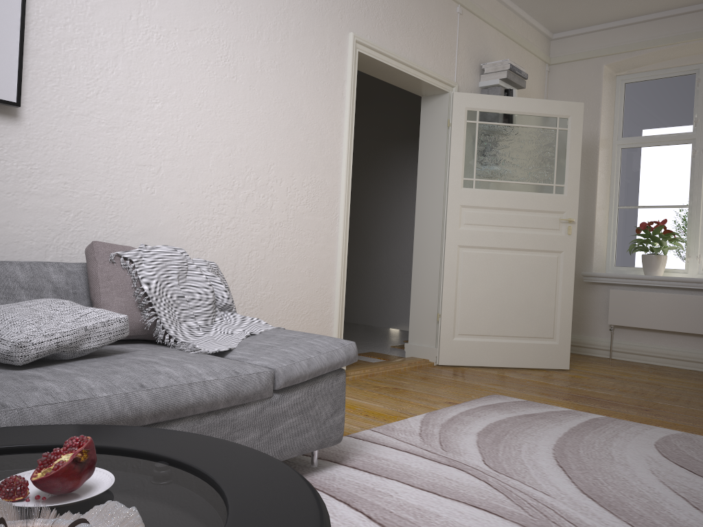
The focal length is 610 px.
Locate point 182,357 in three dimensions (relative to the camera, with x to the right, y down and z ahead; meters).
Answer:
(-0.63, 0.31, 2.00)

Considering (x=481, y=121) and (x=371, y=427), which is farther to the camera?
(x=481, y=121)

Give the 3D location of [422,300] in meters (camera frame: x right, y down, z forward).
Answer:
(0.38, 0.30, 4.95)

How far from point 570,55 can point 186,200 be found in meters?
4.54

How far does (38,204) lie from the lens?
99.3 inches

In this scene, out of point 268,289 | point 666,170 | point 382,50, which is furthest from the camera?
point 666,170

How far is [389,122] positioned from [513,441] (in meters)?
5.44

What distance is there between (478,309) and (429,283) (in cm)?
44

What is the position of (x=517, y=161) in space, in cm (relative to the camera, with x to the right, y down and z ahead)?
(114, -82, 486)

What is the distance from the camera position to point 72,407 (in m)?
1.53

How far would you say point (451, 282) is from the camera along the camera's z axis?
4797 millimetres

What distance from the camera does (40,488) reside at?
89 cm

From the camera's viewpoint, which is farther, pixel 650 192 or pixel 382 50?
pixel 650 192

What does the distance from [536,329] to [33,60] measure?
3849 mm

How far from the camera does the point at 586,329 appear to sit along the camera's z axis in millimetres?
5927

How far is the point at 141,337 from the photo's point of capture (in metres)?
2.34

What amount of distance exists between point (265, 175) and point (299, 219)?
36cm

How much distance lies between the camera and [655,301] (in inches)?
214

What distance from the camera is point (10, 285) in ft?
7.06

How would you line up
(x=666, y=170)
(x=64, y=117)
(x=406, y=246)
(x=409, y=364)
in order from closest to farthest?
(x=64, y=117), (x=409, y=364), (x=666, y=170), (x=406, y=246)

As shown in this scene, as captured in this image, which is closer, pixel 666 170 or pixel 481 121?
pixel 481 121

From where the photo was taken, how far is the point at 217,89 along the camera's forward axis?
3172mm

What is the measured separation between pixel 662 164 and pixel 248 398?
528 centimetres
